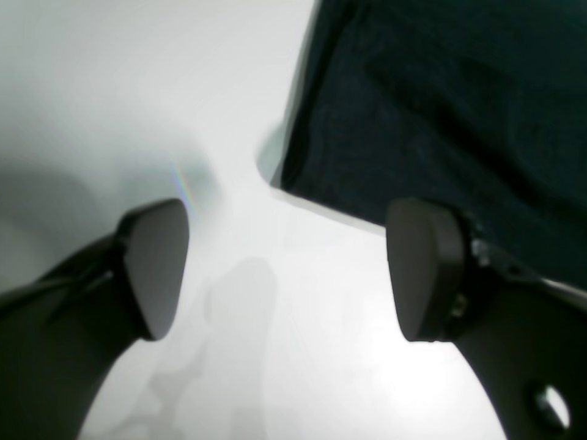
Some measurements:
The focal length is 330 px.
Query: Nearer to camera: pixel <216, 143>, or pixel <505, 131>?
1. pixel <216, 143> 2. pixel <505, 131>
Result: 1.
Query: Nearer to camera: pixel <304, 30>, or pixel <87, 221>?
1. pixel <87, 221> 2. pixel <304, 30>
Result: 1.
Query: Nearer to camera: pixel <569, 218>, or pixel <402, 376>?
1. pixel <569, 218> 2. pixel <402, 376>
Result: 2.
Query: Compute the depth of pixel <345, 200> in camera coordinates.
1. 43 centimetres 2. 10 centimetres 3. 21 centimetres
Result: 3.
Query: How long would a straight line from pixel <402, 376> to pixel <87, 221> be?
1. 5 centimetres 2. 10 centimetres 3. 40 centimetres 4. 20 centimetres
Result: 4.
